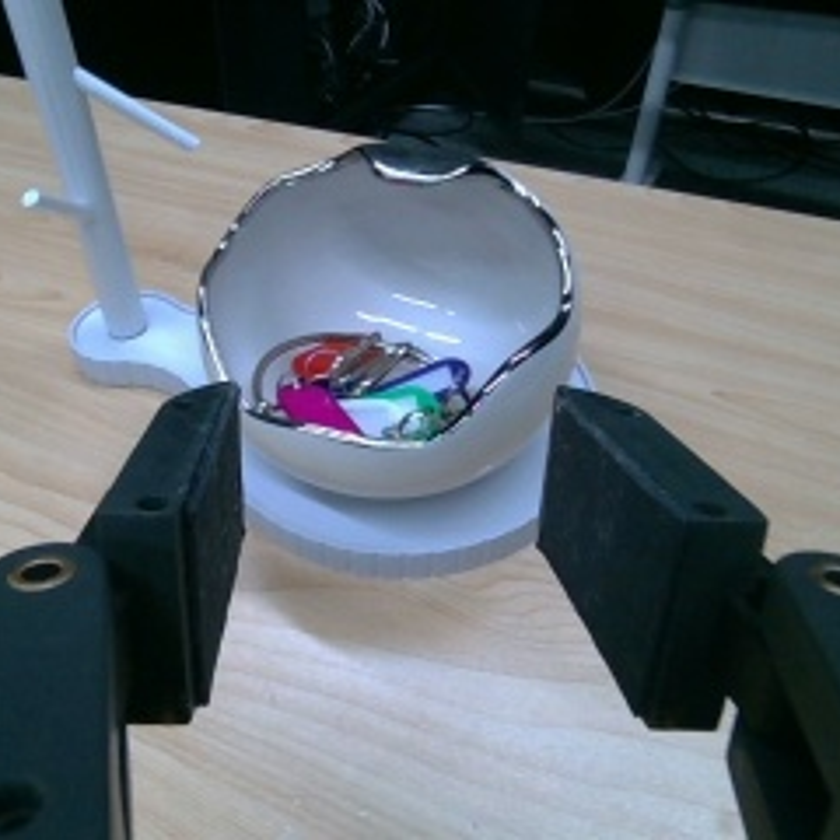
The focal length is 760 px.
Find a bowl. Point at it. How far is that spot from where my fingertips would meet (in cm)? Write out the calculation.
Where the fingertips would meet: pixel (391, 464), depth ≈ 11.2 cm
Bowl: pixel (390, 320), depth ≈ 32.1 cm
Ahead = object depth - fingertip depth = 32.1 - 11.2 = 20.9 cm
Right of the fingertips ≈ 1.6 cm
Down from the fingertips ≈ -4.8 cm
Distance = sqrt(ahead^2 + right^2 + down^2) = sqrt(20.9^2 + 1.6^2 + (-4.8)^2) = 21.5 cm
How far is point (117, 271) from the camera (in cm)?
35.0
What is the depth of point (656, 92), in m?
1.454
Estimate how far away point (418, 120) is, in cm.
190.3
